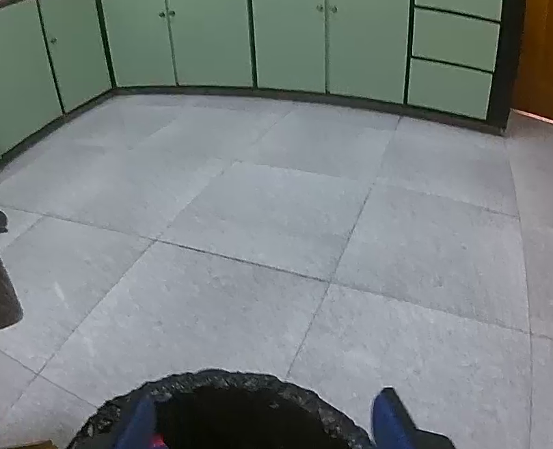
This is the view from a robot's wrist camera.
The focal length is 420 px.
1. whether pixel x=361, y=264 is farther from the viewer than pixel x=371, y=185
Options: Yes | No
No
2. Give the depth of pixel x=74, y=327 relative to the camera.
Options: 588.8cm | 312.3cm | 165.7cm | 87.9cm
87.9cm
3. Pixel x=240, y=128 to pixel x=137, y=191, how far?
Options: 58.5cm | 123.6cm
58.5cm
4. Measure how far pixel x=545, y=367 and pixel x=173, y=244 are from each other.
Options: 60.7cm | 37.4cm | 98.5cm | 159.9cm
98.5cm
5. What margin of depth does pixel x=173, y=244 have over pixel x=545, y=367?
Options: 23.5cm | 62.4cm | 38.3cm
38.3cm
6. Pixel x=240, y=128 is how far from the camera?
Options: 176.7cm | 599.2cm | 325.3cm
176.7cm
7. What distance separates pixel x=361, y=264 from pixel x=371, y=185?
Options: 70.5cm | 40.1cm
40.1cm
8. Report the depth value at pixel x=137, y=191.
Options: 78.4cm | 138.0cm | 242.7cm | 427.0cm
138.0cm
